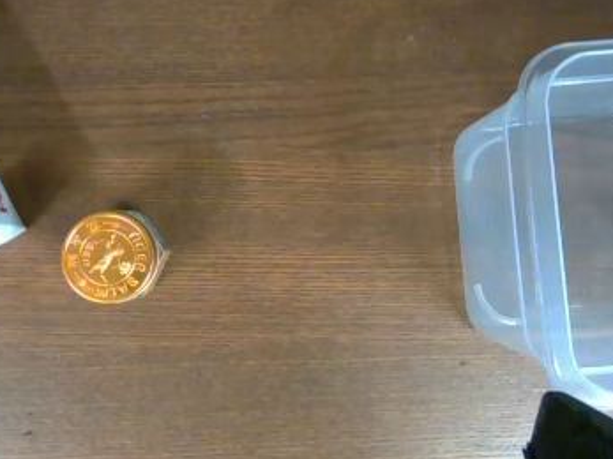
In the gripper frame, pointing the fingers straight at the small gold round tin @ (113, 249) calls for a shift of 6.0cm left and 4.2cm down.
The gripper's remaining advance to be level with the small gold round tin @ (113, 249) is 13.8cm.
